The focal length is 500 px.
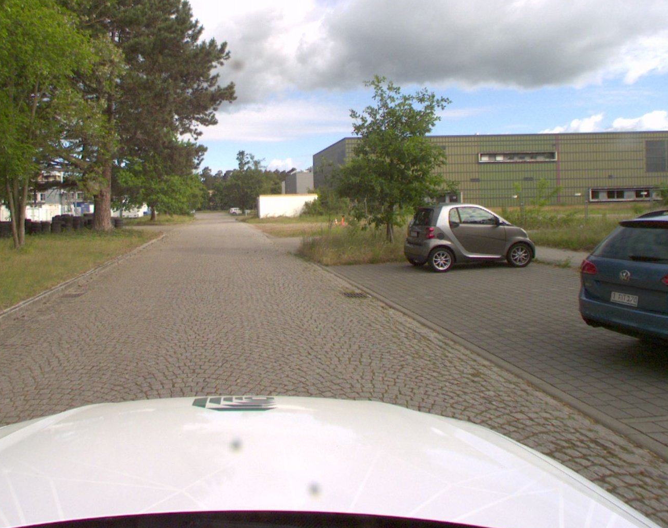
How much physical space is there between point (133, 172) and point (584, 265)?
47.5 metres

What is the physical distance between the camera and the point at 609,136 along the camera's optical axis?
75824 millimetres

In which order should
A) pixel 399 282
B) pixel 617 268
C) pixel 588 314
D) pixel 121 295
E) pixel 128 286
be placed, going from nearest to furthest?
pixel 617 268, pixel 588 314, pixel 121 295, pixel 128 286, pixel 399 282

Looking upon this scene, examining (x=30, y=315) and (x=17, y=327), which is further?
(x=30, y=315)

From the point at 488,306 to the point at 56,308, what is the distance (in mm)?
6909

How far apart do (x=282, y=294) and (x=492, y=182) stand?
68.3 m

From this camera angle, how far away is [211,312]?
7.34 meters

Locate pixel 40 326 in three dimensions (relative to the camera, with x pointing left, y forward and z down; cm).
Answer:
(407, 639, 89)

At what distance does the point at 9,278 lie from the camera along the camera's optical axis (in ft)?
28.0

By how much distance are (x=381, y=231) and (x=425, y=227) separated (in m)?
7.47

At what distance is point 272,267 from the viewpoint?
13.2 meters

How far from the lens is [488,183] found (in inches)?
2863

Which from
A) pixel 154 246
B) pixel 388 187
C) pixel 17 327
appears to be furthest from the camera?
pixel 154 246

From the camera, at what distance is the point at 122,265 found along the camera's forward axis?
13.9 m

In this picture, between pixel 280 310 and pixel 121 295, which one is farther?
pixel 121 295

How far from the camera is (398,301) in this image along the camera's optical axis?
8.92 m

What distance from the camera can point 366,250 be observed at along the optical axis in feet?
48.5

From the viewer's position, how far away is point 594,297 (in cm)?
587

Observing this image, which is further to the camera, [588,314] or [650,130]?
[650,130]

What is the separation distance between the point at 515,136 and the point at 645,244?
72482 millimetres

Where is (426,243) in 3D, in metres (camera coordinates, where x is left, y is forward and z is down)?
(-1.99, 12.28, -0.50)

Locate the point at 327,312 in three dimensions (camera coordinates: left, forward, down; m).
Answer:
(0.16, 7.59, 0.69)

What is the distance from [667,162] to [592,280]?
84.2 metres
